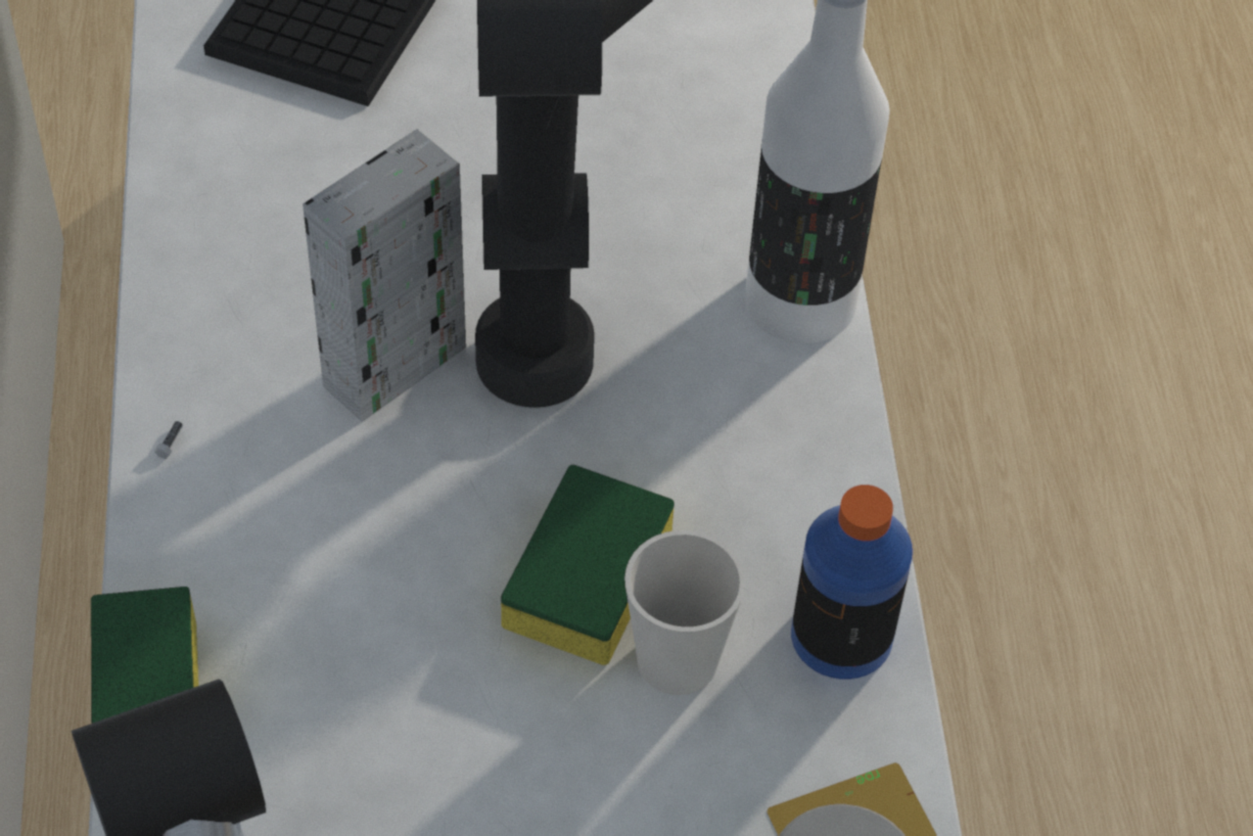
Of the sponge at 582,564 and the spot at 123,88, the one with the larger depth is the spot at 123,88.
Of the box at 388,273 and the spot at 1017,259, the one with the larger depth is the spot at 1017,259.
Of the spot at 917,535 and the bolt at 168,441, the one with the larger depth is the spot at 917,535.
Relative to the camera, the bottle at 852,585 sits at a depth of 1.40 metres.
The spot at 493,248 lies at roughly 1.48 metres from the camera.
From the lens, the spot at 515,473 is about 1.56 metres away.
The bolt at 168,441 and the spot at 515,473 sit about 0.22 metres from each other.
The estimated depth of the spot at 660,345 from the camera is 1.63 metres.
